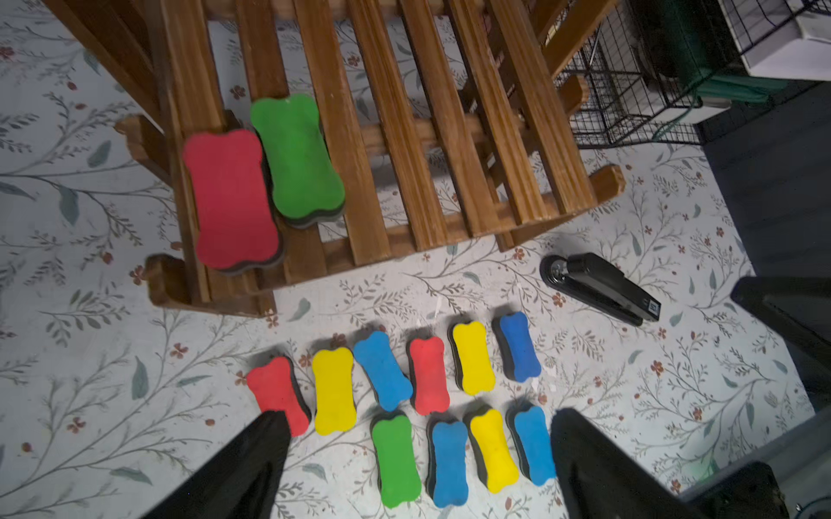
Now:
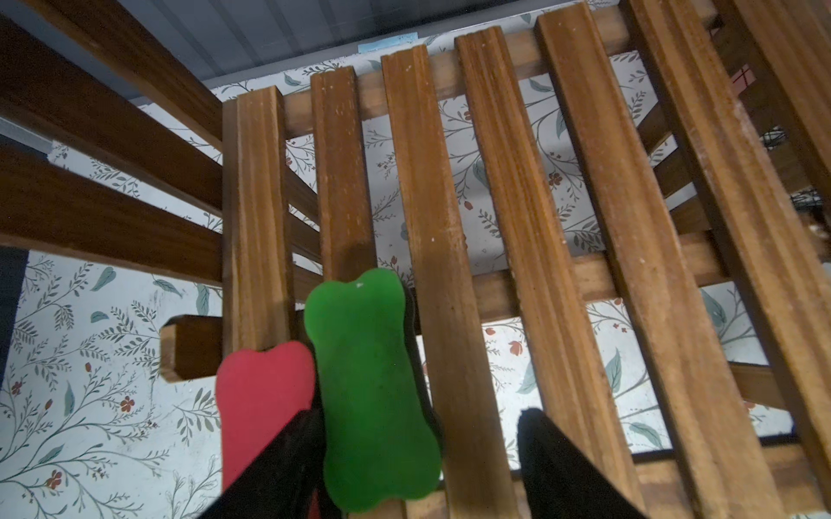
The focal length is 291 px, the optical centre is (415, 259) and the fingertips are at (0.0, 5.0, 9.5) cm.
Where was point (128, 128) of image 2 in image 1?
out of view
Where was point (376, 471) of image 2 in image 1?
[306, 195]
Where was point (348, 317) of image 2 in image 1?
[281, 118]
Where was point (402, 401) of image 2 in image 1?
[320, 162]
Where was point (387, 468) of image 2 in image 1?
[313, 194]
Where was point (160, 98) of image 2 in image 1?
out of view
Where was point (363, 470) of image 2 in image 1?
[298, 195]
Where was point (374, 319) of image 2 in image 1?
[299, 120]
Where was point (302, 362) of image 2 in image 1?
[252, 140]
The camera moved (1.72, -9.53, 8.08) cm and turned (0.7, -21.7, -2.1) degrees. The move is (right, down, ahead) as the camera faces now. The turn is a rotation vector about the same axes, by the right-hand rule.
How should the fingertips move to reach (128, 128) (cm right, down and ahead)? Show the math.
Match in image 1: out of view, so can't triangulate
Estimated depth ≈ 10.5 cm
Right of the camera ≈ -10.4 cm
Down from the camera ≈ -4.5 cm
Offset = (right, down, depth) − fingertips = (-10.4, -4.5, 10.5) − (0.0, 5.0, 9.5) = (-10.4, -9.5, 1.0) cm
If I closed now, would that point be between the fingertips? no
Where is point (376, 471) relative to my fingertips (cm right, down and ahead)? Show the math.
Match in image 1: (306, 195)
Lens distortion: small
Without the rotation = (306, 195) rotated by (-0.7, 21.7, 2.1) degrees = (423, 201)
Shift in y = 201 − 471 = -270 px
Pixels from centre = 201 − 259 = -58 px
Depth = (focal length × move down − pixels from centre × move ahead) ÷ shift = (291 × (-9.53) − (-58) × 8.08) ÷ (-270) = (-2773.23 − (-468.64)) ÷ (-270) = -2304.59 ÷ (-270) = 8.5 cm
Right of the camera ≈ -1.1 cm
Down from the camera ≈ 5.8 cm
Offset = (right, down, depth) − fingertips = (-1.1, 5.8, 8.5) − (0.0, 5.0, 9.5) = (-1.1, 0.8, -1.0) cm
If I closed now, would that point be between the fingertips? yes
